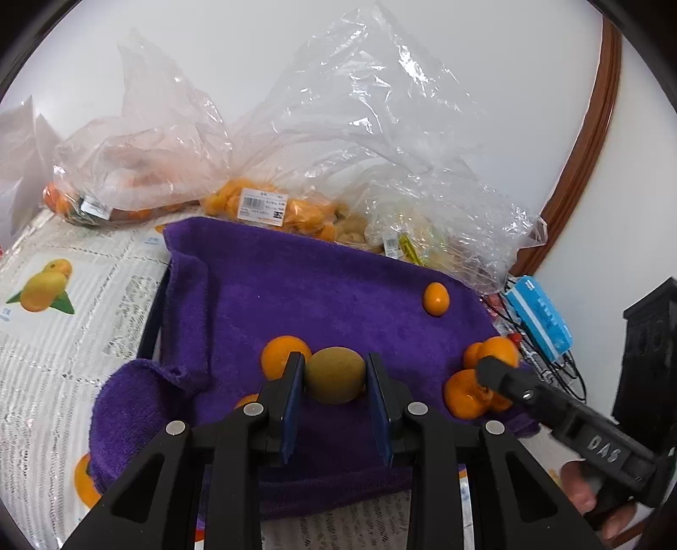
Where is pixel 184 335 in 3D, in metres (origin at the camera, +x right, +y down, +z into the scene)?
(-0.093, 0.026, 0.141)

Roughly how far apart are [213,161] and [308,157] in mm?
98

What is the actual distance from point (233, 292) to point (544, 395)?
225 mm

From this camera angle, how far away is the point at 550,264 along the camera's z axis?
511 millimetres

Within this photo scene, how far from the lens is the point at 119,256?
0.17 meters

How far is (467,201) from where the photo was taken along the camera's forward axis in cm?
22.7

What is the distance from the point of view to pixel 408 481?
0.364 ft

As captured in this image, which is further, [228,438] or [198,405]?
[198,405]

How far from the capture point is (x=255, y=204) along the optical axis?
27.3 cm

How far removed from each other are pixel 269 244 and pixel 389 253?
0.15m

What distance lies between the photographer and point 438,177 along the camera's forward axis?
0.24m

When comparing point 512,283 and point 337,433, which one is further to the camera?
point 512,283

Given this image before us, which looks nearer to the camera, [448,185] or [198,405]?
[198,405]

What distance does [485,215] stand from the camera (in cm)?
20.5

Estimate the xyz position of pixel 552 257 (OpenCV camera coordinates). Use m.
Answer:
(0.579, -0.097, 0.504)

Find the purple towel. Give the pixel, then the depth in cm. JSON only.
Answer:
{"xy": [295, 288], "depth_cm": 23.3}

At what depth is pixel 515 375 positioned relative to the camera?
0.379 ft

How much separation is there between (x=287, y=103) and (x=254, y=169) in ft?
0.35

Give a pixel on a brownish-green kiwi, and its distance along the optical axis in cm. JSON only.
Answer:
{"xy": [334, 374], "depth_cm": 10.4}
